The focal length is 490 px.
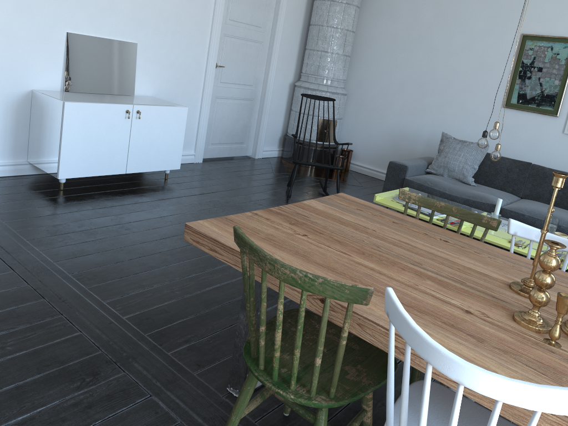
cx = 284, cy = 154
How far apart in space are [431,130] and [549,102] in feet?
4.37

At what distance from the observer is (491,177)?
5.16 metres

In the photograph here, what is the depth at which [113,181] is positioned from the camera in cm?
441

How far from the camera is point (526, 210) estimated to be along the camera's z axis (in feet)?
14.3

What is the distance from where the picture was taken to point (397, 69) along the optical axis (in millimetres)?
6255

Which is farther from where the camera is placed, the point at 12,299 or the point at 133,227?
the point at 133,227

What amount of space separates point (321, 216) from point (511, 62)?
14.1 feet

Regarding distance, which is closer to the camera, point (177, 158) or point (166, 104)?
point (177, 158)

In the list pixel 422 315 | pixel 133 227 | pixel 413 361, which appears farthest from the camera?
pixel 133 227

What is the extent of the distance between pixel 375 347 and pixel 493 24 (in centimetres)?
487

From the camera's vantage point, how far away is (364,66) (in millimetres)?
6556

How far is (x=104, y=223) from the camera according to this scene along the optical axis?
3.42 m

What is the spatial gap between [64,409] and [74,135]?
252cm

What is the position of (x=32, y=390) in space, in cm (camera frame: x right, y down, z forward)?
(-92, 86, 178)

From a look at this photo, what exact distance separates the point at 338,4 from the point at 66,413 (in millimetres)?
5413

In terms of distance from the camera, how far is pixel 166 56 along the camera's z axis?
16.3 ft

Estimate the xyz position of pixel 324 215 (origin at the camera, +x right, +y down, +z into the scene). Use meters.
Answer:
(0.17, 0.26, 2.06)

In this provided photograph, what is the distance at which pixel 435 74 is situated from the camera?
595 centimetres

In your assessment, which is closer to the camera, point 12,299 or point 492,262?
point 492,262

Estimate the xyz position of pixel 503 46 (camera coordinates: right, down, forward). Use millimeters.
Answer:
(2454, -1210, 5450)

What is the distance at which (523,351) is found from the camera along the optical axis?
4.00 feet

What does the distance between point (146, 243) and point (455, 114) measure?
408 centimetres

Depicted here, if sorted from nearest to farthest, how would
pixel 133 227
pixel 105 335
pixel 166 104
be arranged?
pixel 105 335 < pixel 133 227 < pixel 166 104
